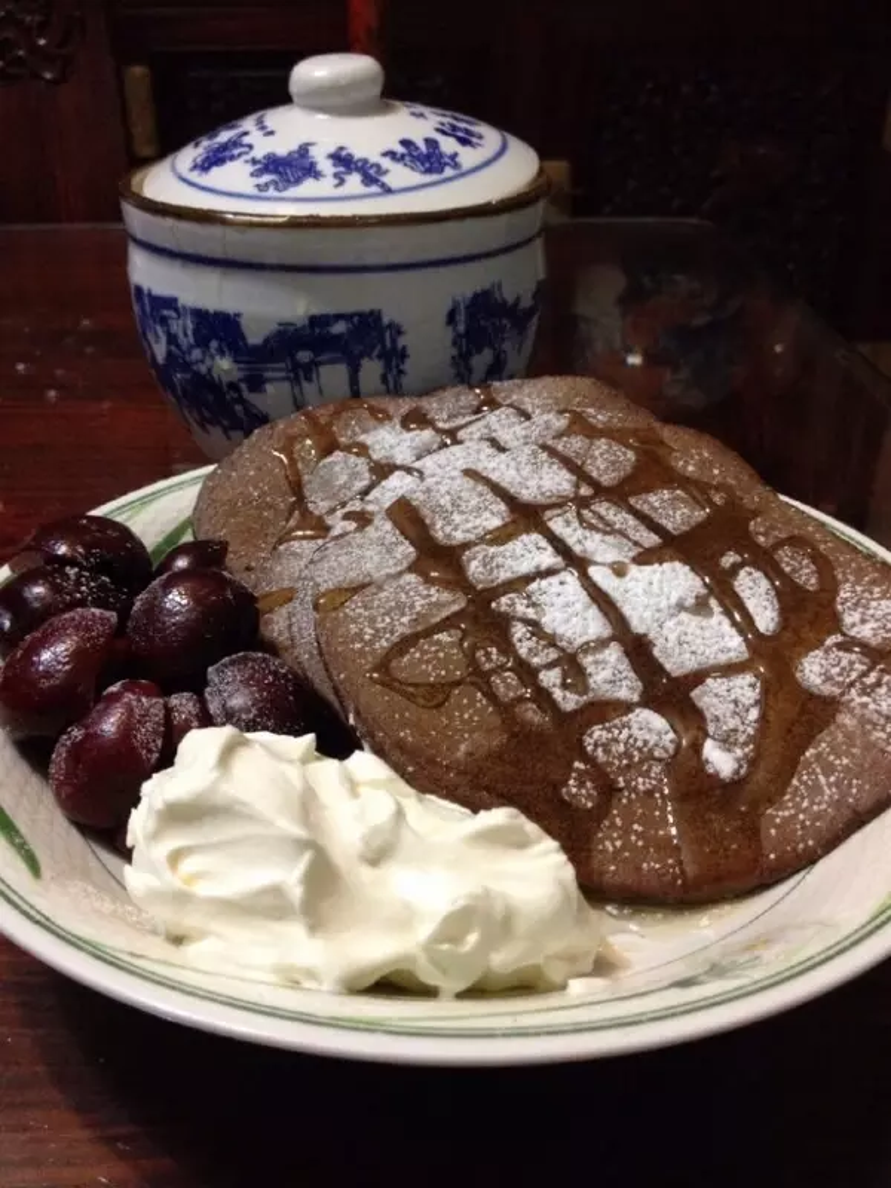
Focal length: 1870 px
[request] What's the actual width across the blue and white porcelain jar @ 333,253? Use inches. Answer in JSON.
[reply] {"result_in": 5.0}
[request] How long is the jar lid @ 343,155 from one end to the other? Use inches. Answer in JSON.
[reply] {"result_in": 4.6}
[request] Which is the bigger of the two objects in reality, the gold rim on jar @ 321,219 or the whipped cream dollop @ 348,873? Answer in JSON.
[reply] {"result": "gold rim on jar"}
